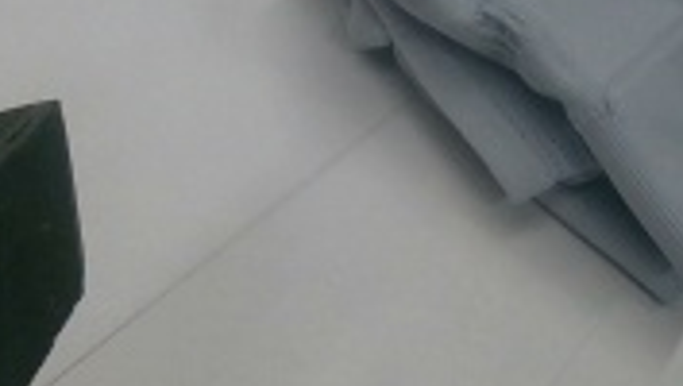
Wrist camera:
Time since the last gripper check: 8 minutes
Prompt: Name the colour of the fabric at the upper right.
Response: The fabric is a bluish grey.

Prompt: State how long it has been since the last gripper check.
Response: It has been 8 minutes since the last gripper check.

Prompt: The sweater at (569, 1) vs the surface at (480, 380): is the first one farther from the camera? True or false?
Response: True

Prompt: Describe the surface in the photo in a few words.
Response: A plain, pale surface with a thin seam

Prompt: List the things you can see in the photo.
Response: A folded or bunched piece of fabric and a dark gripper finger are in view on a pale surface.

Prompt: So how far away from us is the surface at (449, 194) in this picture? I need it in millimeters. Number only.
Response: 263

